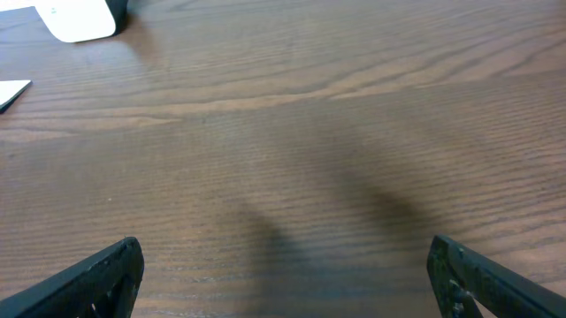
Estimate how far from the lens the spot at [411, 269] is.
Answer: Seen from the camera, the spot at [411, 269] lies at a depth of 165 mm.
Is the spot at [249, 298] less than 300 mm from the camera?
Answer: Yes.
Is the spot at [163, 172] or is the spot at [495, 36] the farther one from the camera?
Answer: Depth comparison of the spot at [163, 172] and the spot at [495, 36]: the farther is the spot at [495, 36].
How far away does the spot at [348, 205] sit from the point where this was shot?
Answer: In this image, the depth of the spot at [348, 205] is roughly 195 mm.
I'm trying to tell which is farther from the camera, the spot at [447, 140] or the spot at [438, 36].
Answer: In this photo, of the spot at [447, 140] and the spot at [438, 36], the more distant one is the spot at [438, 36].
